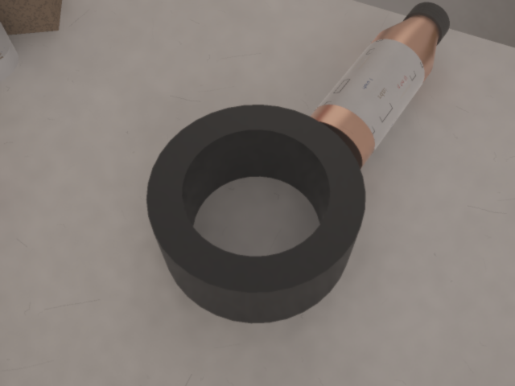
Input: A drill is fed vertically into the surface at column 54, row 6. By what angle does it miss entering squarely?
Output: 90°
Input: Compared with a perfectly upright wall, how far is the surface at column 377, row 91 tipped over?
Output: 71°
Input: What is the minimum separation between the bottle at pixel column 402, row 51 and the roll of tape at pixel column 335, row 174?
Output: 0.5 centimeters
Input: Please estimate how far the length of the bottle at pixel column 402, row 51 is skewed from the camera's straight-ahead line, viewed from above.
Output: 36°
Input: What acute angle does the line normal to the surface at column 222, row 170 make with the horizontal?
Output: 0°
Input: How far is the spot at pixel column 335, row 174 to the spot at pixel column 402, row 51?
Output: 10.8 centimeters
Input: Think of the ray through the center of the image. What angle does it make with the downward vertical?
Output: 31°
